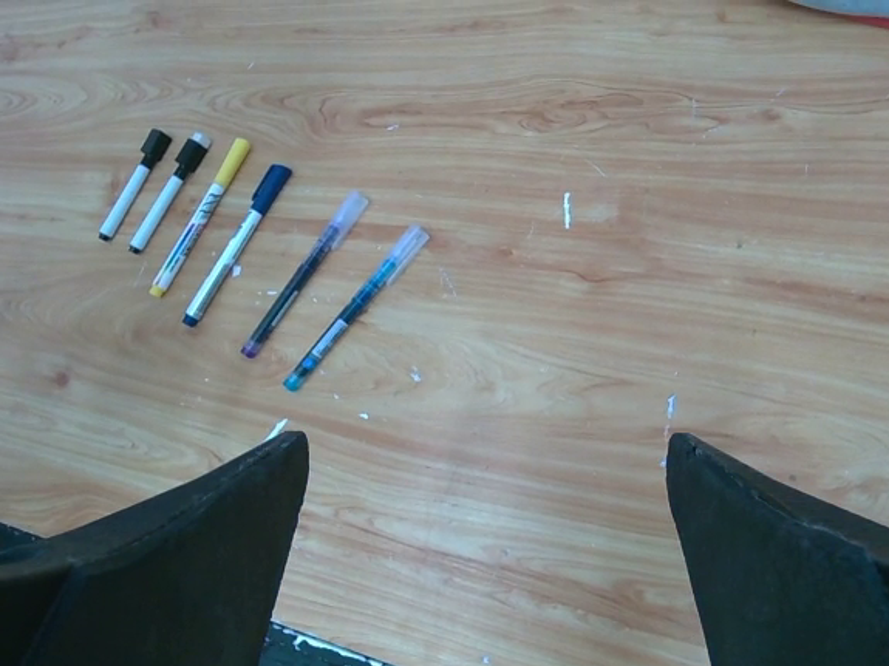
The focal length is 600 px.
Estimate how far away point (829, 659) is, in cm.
7.9
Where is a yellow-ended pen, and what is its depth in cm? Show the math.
Location: (238, 150)
Opposite edges: (154, 295), (245, 139)
Span in pixels = sqrt((245 - 154)**2 + (295 - 139)**2) = 181 px
True span ~ 14.2 cm
Depth = focal length * true span / span in pixels = 600 * 14.2 / 181 = 47.1 cm
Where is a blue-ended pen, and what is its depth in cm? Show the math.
Location: (407, 248)
Opposite edges: (291, 390), (422, 229)
Span in pixels = sqrt((422 - 291)**2 + (390 - 229)**2) = 208 px
True span ~ 14.1 cm
Depth = focal length * true span / span in pixels = 600 * 14.1 / 208 = 40.7 cm
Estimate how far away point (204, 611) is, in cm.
9.6
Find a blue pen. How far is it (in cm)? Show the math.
Location: (275, 176)
Opposite edges: (184, 324), (283, 165)
Span in pixels = sqrt((283 - 184)**2 + (324 - 165)**2) = 187 px
True span ~ 14.0 cm
Depth = focal length * true span / span in pixels = 600 * 14.0 / 187 = 44.9 cm
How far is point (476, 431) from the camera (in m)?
0.367
